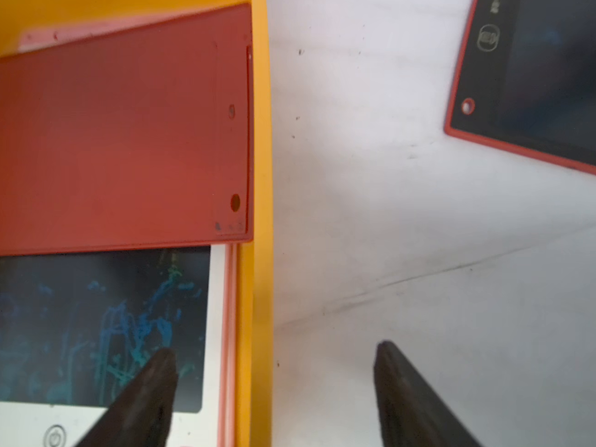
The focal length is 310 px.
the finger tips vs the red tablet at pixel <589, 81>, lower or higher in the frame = lower
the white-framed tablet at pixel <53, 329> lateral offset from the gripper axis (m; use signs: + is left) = 0.125
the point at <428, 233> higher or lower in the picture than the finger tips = higher
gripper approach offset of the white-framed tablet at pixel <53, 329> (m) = 0.061
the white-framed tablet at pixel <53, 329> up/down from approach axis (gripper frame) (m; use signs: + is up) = -0.054
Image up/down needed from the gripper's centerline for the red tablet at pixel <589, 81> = up
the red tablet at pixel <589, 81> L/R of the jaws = right
